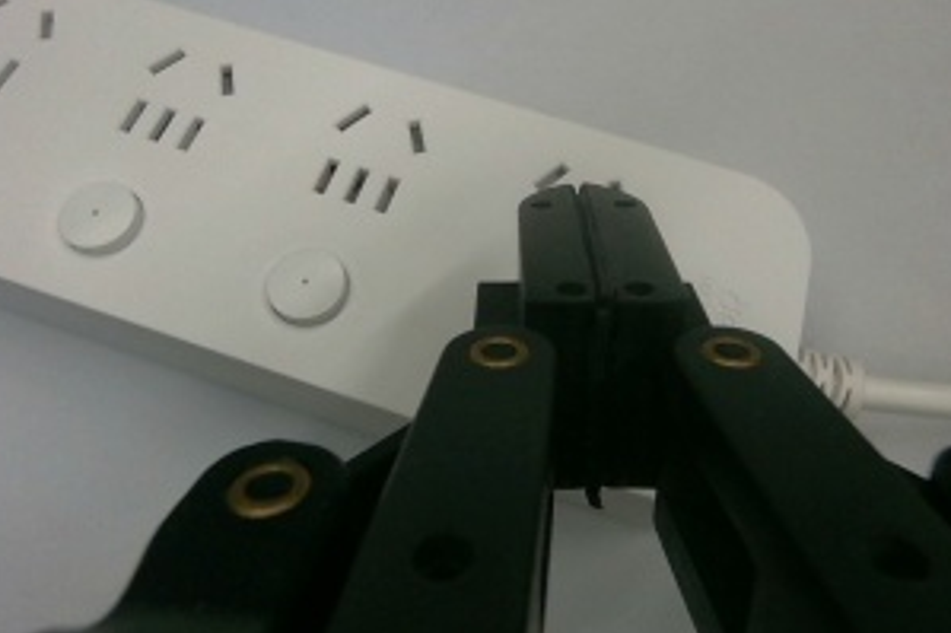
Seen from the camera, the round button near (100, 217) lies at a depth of 12.9cm.
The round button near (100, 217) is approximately 1.5cm in width.
